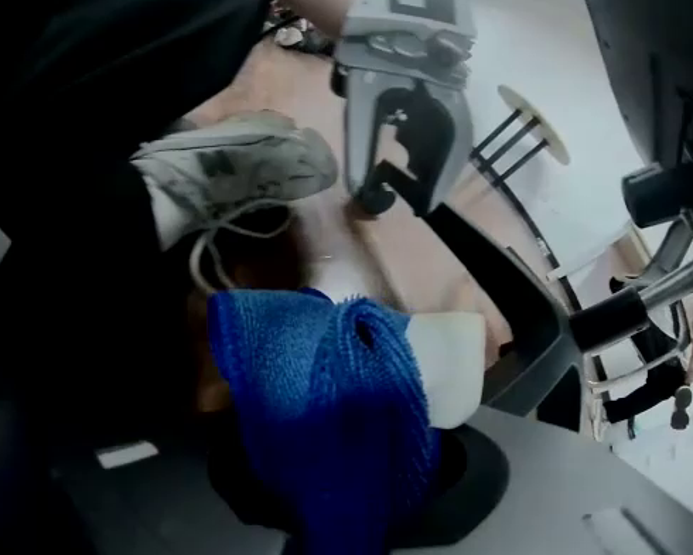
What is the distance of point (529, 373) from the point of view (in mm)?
119

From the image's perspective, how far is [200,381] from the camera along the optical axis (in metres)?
0.14

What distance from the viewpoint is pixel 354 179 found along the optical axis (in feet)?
0.46

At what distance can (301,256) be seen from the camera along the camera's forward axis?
257 millimetres

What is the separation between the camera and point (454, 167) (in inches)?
5.72

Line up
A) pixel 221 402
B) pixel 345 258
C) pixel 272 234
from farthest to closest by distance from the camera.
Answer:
pixel 345 258, pixel 272 234, pixel 221 402

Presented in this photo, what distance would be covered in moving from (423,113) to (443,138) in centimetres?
3.3

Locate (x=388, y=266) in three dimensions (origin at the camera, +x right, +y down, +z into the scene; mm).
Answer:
(63, -16, 319)

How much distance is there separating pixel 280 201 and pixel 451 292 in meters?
0.33

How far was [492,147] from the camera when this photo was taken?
5.922ft

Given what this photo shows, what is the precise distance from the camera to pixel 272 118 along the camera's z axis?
177mm

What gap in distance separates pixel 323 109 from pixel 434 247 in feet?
1.57

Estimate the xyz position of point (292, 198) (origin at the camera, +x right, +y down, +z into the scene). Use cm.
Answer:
(-5.8, -8.3, 21.8)

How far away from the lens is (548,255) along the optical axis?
164.5 centimetres

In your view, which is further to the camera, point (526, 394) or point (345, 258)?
point (345, 258)

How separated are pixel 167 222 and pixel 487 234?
318 millimetres

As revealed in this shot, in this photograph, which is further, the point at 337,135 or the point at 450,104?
the point at 337,135

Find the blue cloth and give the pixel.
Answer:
[316, 408]

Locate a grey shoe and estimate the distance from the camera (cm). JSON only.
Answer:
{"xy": [231, 167], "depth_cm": 16.0}
